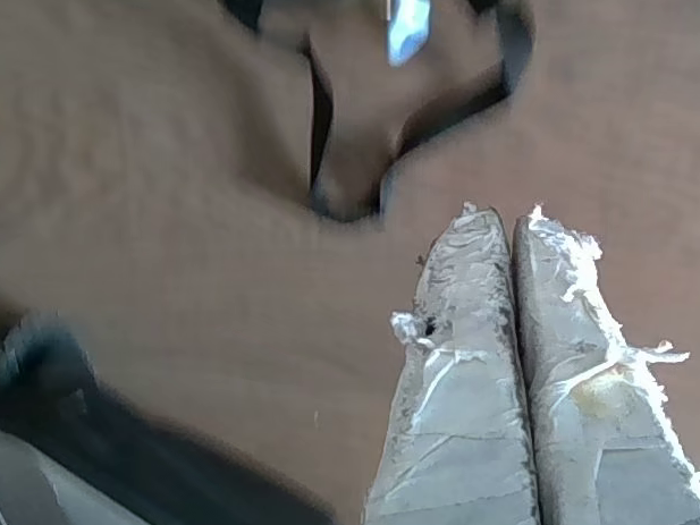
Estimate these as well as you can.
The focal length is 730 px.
1. Which is closer to the camera if you compare the spot at pixel (x=155, y=462) and the spot at pixel (x=159, y=95)?
(a) the spot at pixel (x=155, y=462)
(b) the spot at pixel (x=159, y=95)
(a)
2. how far the spot at pixel (x=19, y=353) from the looped black strap at (x=352, y=155)
(a) 17.8 inches
(b) 10.8 inches
(c) 29.3 inches
(d) 48.2 inches
(b)
3. How far is the looped black strap at (x=352, y=155) from me, looking through this camera?
(a) 22.6 inches
(b) 179.2 inches
(c) 45.0 inches
(d) 89.8 inches
(a)
4. From the camera, how far is the spot at pixel (x=355, y=1)?
(a) 21.8 inches
(b) 14.1 inches
(c) 33.8 inches
(d) 52.2 inches
(a)
5. In this photo, does the spot at pixel (x=221, y=303) lie less than 20 inches from the point the shot was taken from?
(a) No
(b) Yes
(a)
6. If I'm looking through this camera, how far away is the spot at pixel (x=298, y=361)?
(a) 2.7 inches
(b) 11.5 inches
(c) 5.6 inches
(d) 24.0 inches
(d)
